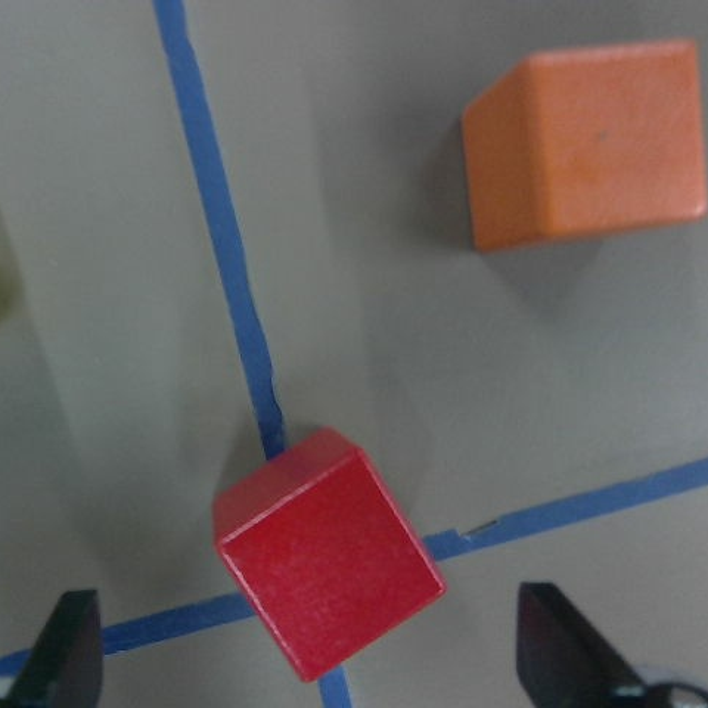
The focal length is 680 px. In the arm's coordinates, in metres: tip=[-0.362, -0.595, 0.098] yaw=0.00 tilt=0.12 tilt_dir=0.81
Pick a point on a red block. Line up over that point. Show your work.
Red block: at (329, 564)
Where the gripper would land: (278, 542)
Error right in the picture ≈ 0.016 m
Error up in the picture ≈ -0.007 m
Picture right, in the arm's axes = (cos(yaw), sin(yaw)) = (cos(0.00), sin(0.00)) = (1.000, 0.000)
Picture up, in the arm's axes = (-sin(yaw), cos(yaw)) = (0.000, 1.000)
Move = error right · picture right + error up · picture up = 0.016 · (1.000, 0.000) + (-0.007) · (0.000, 1.000) = (0.016, -0.007) m
New position = tip + move = (-0.362, -0.595) + (0.016, -0.007) = (-0.346, -0.602) m
Length of the move = √(0.016² + (-0.007)²) = 0.017 m
Already lined up (within 0.02 m)? 0.017 < 0.02, so yes
